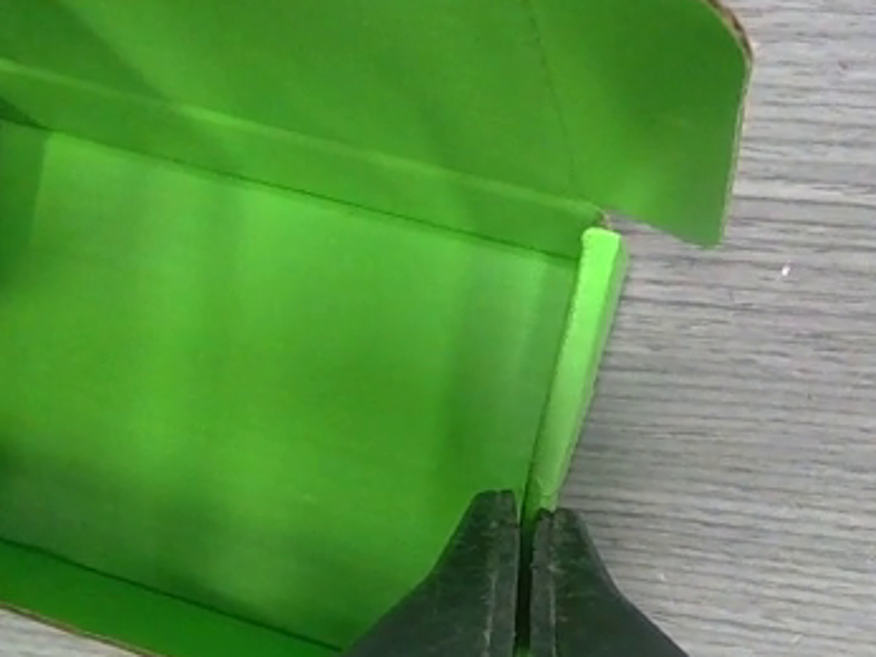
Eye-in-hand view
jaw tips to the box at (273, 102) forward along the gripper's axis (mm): 40
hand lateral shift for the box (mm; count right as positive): -35
